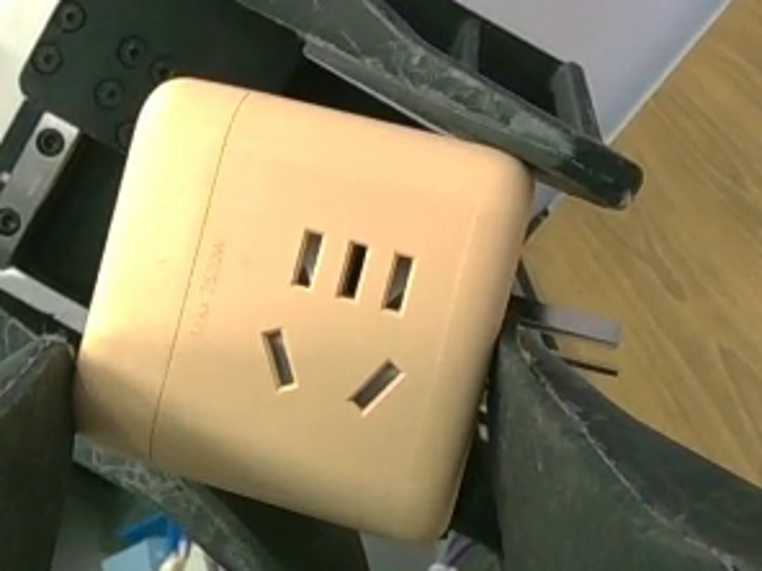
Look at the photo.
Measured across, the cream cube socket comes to 0.06 m.
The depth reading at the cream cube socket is 0.14 m.
